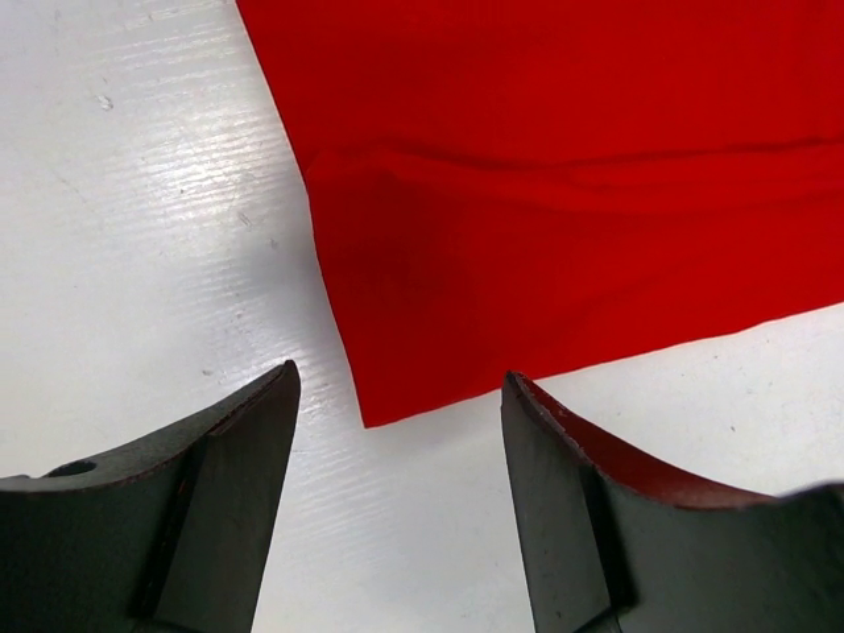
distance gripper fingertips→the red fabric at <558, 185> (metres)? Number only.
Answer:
0.14
